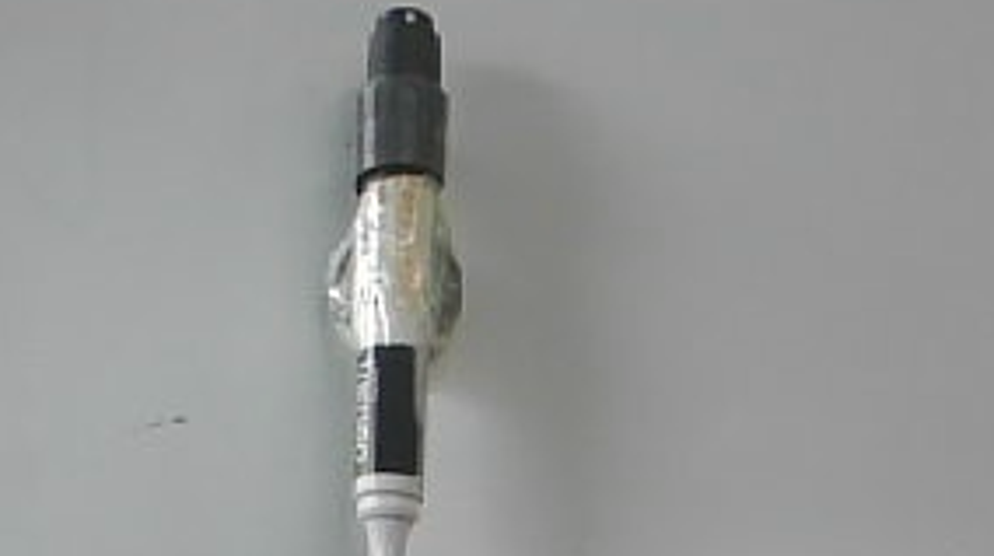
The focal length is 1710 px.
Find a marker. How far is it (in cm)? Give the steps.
Position in the image: (393, 274)
Edge pixels: (334, 316), (456, 316)
Apparent size = 456 - 334 = 122 px
Actual size ≈ 2.7 cm
Depth = focal length · actual size / apparent size = 1710 · 2.7 / 122 = 37.8 cm
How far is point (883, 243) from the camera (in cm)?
38.5
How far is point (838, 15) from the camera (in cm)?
39.7
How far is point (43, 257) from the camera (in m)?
0.392
